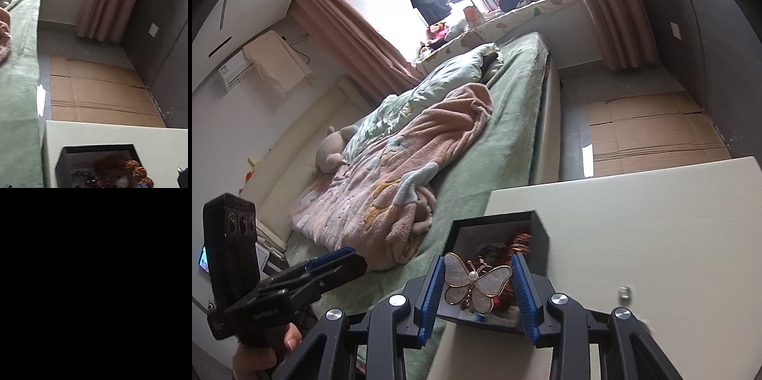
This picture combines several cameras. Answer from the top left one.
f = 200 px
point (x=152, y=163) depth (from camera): 34.0 cm
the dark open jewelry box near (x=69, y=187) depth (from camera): 20.3 cm
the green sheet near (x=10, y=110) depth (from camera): 33.5 cm
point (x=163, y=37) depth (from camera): 131.1 cm
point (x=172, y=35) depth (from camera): 122.4 cm
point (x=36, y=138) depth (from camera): 31.0 cm
